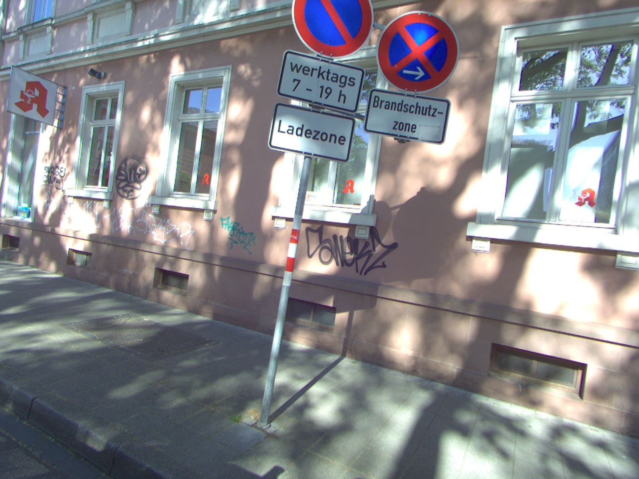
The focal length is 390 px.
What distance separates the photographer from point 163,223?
20.9 feet

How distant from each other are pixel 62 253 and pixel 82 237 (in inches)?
29.8

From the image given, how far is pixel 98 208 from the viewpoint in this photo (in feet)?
23.6

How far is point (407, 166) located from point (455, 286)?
4.55 feet

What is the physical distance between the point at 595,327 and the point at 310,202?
3.30m

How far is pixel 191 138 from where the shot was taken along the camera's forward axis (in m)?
6.88

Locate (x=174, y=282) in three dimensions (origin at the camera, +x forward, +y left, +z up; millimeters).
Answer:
(6277, 2354, -678)

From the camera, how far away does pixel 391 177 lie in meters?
4.64

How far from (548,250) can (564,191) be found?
61 centimetres

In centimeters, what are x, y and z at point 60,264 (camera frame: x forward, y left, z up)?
(751, 509, -48)

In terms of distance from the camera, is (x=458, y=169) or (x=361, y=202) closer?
(x=458, y=169)

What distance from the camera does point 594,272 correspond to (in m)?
3.70

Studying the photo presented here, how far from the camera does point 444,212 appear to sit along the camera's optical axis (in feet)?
14.3

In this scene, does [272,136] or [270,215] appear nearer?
[272,136]

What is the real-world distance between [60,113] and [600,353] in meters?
9.67

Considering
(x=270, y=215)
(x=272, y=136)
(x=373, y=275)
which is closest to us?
(x=272, y=136)

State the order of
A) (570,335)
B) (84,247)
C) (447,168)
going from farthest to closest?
(84,247), (447,168), (570,335)

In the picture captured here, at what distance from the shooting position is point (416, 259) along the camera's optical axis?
174 inches

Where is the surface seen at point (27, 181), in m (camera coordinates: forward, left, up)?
(9.27, 7.09, 1.36)

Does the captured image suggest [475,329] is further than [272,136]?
Yes

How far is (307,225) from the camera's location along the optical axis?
5.14 m

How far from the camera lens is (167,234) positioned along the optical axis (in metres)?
6.31

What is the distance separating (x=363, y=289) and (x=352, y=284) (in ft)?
0.49
